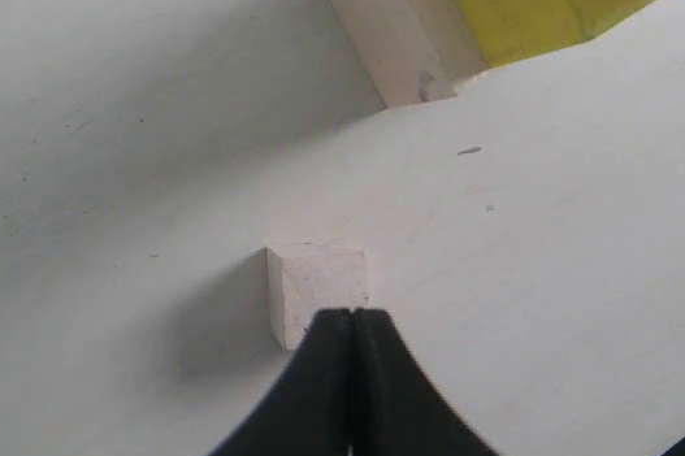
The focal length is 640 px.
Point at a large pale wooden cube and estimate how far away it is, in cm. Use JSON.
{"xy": [311, 277], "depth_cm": 27.3}
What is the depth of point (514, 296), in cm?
34.3
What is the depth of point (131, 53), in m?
0.28
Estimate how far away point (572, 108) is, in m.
0.35
